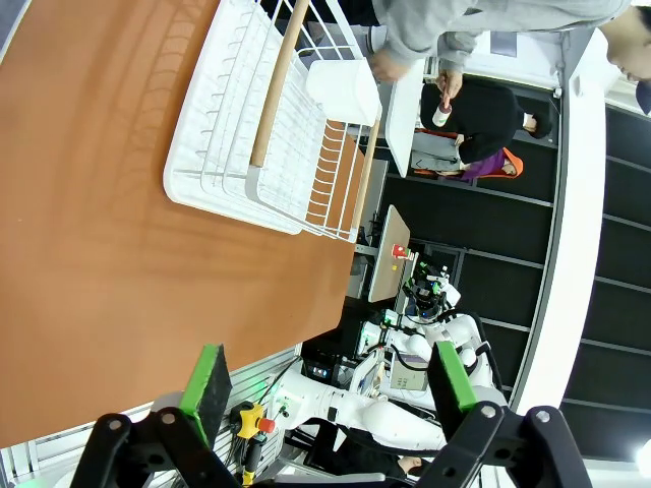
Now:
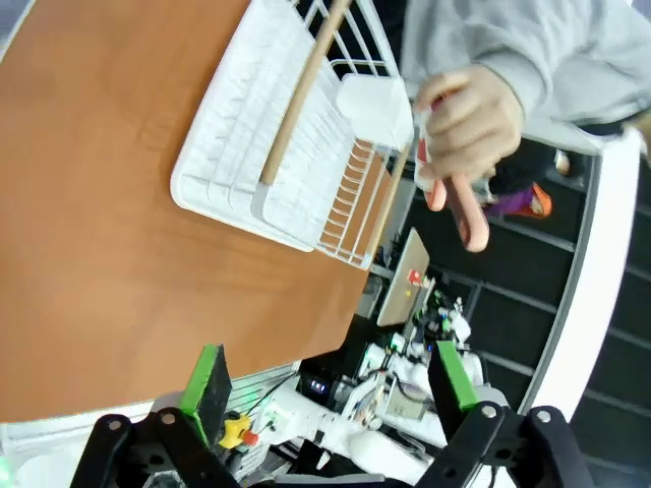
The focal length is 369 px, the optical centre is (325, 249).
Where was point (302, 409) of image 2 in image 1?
[311, 391]
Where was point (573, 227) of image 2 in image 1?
[547, 183]
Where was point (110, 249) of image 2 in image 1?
[115, 251]
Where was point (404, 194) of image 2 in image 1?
[377, 173]
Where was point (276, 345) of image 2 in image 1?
[277, 329]
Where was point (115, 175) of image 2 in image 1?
[112, 179]
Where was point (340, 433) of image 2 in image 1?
[351, 408]
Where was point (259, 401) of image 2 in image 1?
[269, 388]
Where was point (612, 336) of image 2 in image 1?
[600, 282]
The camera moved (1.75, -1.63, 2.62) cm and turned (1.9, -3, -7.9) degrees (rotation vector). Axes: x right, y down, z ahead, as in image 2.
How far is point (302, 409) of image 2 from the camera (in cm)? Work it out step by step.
Match in image 1: (311, 391)
Lens distortion: too large to triangulate
Depth ~ 103.9 cm
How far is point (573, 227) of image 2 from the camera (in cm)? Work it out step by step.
Match in image 1: (547, 183)
Lens distortion: too large to triangulate
Depth ~ 427.0 cm
